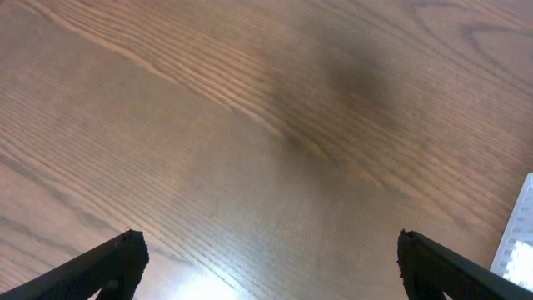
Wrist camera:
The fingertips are 22.5 cm off the tabletop.
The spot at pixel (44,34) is 0.0 cm above the tabletop.
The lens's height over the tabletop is 32.5 cm.
